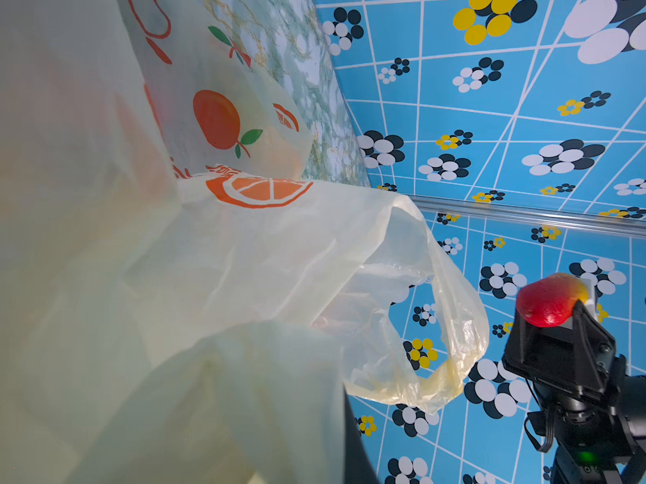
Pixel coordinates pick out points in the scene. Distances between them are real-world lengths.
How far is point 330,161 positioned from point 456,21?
30.6cm

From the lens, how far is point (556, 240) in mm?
775

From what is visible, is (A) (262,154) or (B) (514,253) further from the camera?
(B) (514,253)

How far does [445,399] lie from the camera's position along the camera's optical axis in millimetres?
229

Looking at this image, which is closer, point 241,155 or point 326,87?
point 241,155

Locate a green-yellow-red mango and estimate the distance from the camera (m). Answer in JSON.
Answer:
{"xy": [547, 299], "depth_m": 0.293}

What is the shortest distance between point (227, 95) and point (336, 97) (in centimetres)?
37.7

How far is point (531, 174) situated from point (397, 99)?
394mm

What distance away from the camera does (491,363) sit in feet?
2.42

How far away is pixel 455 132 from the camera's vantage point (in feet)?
2.08

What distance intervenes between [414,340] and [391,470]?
1.013 ft

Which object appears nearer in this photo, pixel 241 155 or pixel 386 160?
pixel 241 155

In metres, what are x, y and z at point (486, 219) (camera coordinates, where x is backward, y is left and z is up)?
(-0.857, -0.515, 0.068)

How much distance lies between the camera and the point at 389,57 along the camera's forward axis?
51.3 cm

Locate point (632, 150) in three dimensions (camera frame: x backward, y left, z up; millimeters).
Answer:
(-539, -628, 174)

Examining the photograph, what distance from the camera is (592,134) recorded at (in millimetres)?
536

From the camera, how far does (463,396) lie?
73.7cm

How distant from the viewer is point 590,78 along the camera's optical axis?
0.45 metres
